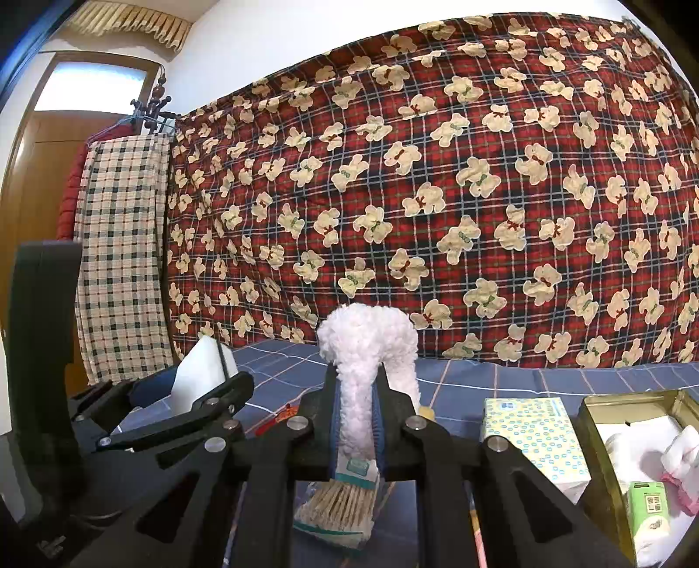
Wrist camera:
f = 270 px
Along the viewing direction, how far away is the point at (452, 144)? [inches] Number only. 15.1
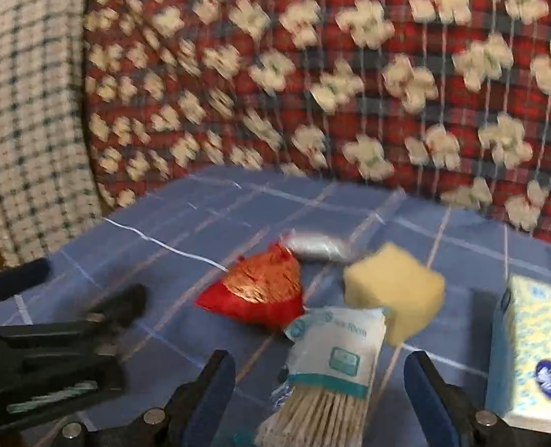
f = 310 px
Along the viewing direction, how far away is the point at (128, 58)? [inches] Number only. 24.8
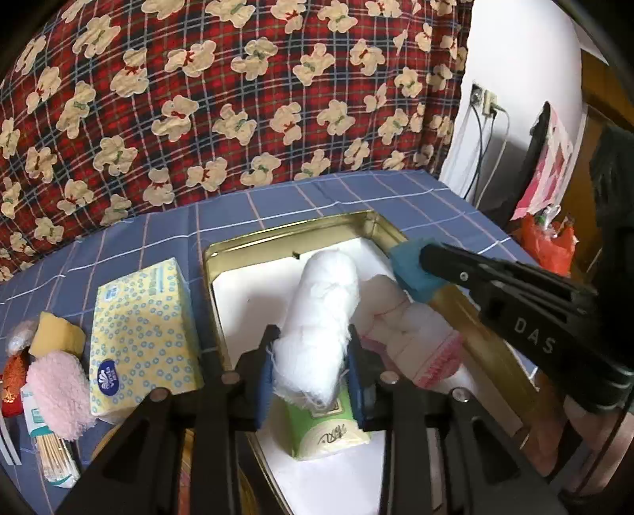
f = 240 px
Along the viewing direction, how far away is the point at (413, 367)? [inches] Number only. 5.5
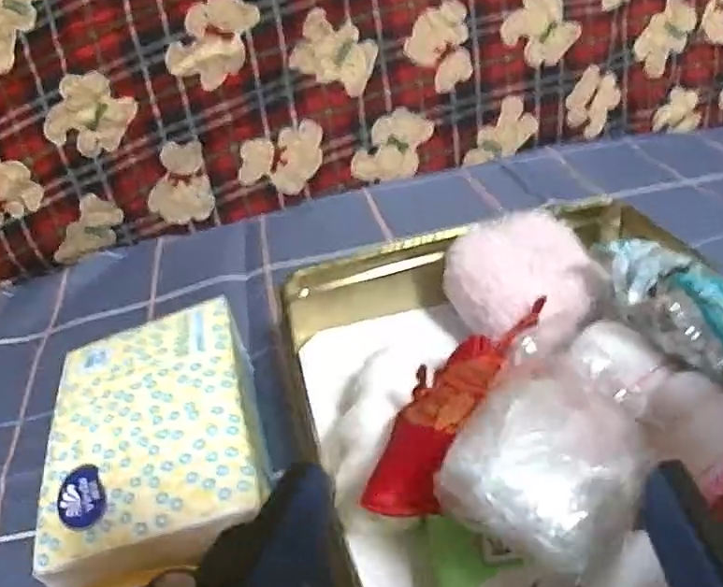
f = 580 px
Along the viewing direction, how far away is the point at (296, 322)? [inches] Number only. 11.2
